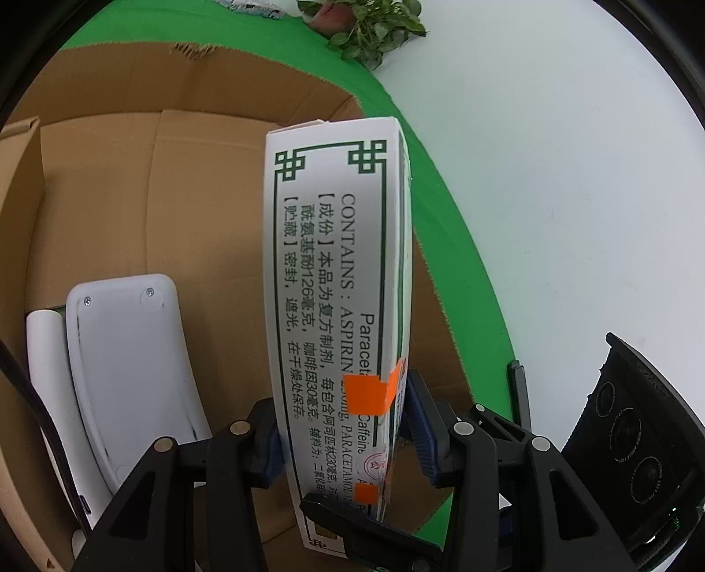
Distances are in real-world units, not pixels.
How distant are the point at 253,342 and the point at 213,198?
10.3cm

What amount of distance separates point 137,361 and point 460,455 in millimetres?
123

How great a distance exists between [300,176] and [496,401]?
0.453 meters

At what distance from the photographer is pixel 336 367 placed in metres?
0.071

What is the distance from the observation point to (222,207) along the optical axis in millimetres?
162

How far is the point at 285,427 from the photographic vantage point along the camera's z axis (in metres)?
0.081

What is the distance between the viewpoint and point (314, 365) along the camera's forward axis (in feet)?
0.239

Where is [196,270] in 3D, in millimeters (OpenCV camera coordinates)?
(-93, -20, 140)

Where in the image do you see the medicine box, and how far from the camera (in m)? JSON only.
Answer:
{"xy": [335, 282], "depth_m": 0.067}

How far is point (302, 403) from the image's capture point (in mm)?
77

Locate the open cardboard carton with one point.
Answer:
(110, 189)

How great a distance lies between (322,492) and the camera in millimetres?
86

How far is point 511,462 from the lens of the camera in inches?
2.43

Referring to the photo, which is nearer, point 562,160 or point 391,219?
point 391,219

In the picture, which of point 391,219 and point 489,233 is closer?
point 391,219

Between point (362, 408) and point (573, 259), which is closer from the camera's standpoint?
point (362, 408)

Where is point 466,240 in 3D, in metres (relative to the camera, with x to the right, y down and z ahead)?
(0.231, -0.130, 0.506)

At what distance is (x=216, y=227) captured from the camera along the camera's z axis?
155mm

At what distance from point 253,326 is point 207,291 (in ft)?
0.116
